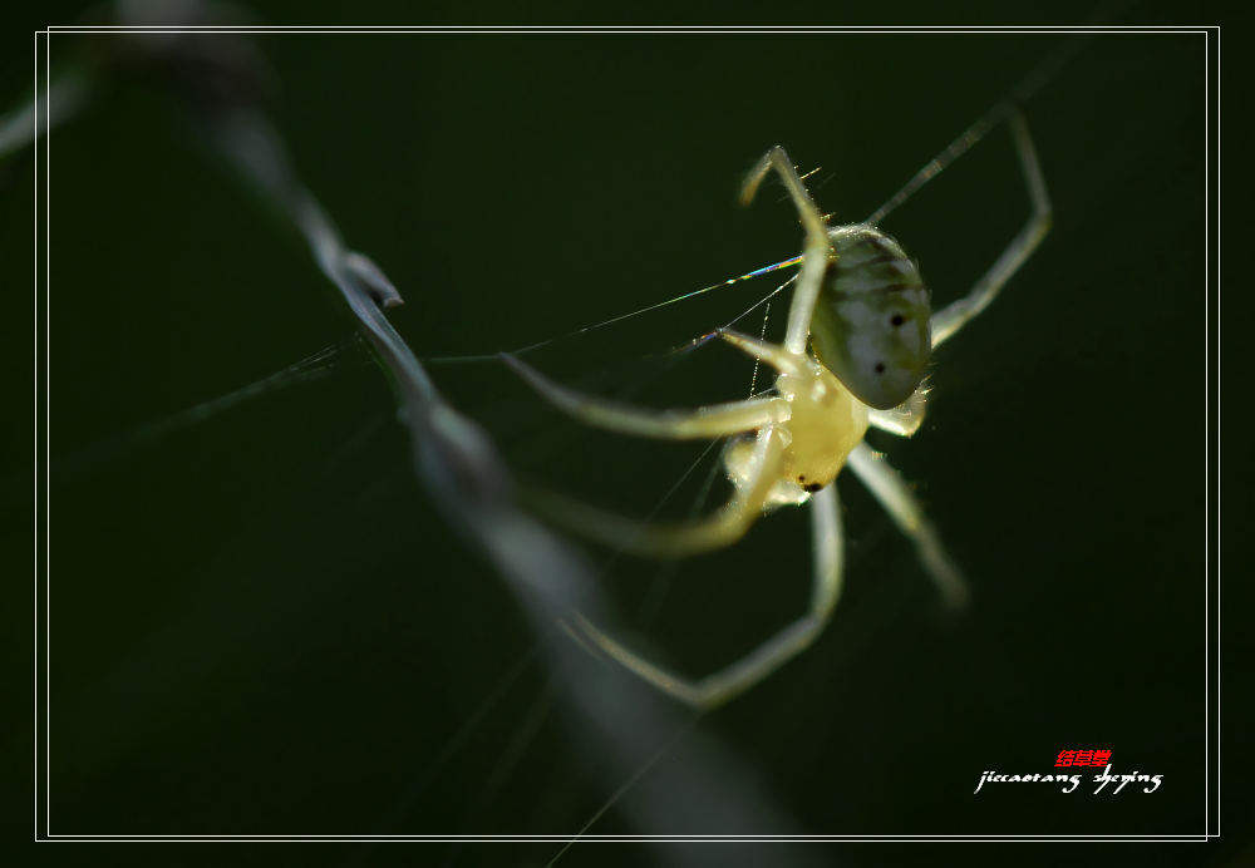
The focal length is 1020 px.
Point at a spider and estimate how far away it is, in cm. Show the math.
Position in the image: (805, 420)
Opposite edges: (629, 666), (1020, 114)
Apparent size = √((1020 − 629)² + (666 − 114)²) = 676 px
Real size ≈ 1.8 cm
Distance from the camera = focal length × real size ÷ apparent size = 1020 × 1.8 ÷ 676 = 2.7 cm
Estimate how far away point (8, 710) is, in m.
0.032
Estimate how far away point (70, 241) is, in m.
0.035
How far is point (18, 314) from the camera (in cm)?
3.2
